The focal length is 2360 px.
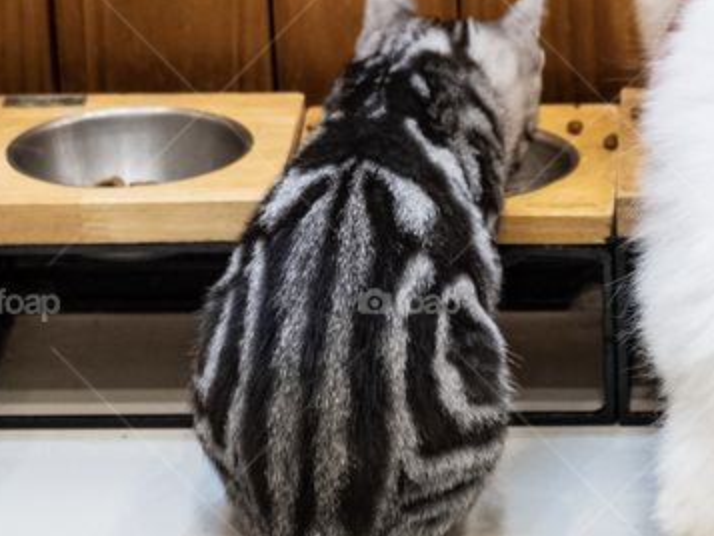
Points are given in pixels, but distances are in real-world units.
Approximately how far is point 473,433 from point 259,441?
11.7 inches

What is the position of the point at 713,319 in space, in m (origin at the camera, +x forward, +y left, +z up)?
(2.87, -0.43, -0.06)

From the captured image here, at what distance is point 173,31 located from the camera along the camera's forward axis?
4060mm

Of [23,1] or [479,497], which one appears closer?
[479,497]

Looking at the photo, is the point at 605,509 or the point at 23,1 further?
the point at 23,1

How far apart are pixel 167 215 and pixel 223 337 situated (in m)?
0.41

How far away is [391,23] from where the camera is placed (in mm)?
3680

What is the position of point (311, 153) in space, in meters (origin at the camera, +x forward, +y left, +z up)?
(3.41, 0.07, 0.17)

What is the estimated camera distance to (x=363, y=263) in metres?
3.20

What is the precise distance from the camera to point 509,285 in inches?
159

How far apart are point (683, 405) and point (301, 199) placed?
650mm

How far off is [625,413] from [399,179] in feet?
2.00

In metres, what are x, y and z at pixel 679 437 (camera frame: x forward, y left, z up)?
(2.96, -0.40, -0.21)

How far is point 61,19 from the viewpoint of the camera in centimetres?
407

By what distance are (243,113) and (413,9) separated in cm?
37

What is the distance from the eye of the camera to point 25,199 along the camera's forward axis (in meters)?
3.63

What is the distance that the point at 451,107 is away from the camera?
3495mm

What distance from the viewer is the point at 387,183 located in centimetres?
330

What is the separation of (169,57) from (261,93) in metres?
0.17

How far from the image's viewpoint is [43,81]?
411 centimetres
